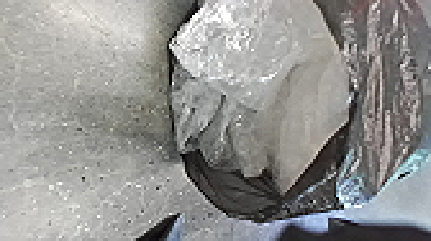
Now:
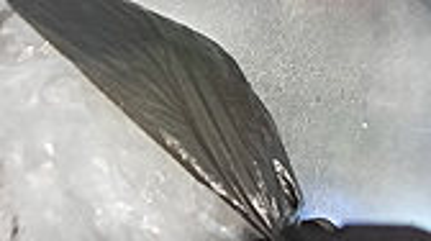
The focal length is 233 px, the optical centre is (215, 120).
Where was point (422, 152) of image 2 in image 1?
out of view
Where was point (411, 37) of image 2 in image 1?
out of view
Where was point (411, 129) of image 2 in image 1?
out of view
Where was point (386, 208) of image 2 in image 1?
out of view
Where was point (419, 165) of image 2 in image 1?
out of view
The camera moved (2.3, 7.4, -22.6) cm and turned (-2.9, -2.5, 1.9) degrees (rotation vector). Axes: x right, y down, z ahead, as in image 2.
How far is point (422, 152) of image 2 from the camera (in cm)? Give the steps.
Same point in image 1: out of view, so can't triangulate
Estimated depth ≈ 111.6 cm
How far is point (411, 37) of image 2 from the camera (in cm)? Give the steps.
Same point in image 1: out of view, so can't triangulate
Estimated depth ≈ 105.8 cm
